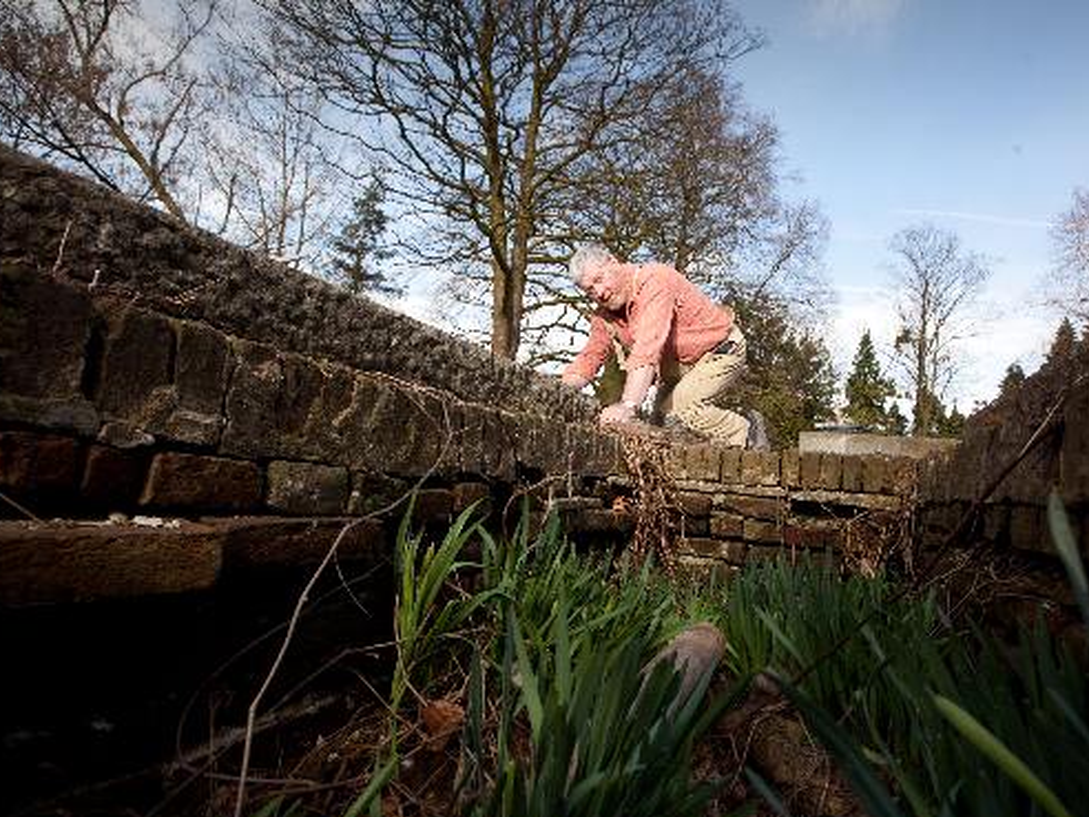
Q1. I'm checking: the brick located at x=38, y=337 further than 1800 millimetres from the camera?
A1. No

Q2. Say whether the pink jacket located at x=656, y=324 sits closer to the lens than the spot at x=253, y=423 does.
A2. No

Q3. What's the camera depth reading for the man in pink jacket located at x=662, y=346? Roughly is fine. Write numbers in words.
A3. Two thousand eight hundred fifty-three millimetres

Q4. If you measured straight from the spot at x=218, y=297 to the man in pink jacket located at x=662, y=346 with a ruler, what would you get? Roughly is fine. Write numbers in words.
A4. Two thousand eighteen millimetres

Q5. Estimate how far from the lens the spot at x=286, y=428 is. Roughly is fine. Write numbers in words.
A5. Nine hundred ninety millimetres

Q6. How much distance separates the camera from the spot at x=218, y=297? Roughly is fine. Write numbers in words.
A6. Nine hundred forty-seven millimetres

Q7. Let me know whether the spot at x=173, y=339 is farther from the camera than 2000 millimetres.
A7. No

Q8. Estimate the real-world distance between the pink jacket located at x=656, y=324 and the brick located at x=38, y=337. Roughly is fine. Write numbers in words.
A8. Two thousand one hundred eighty-seven millimetres

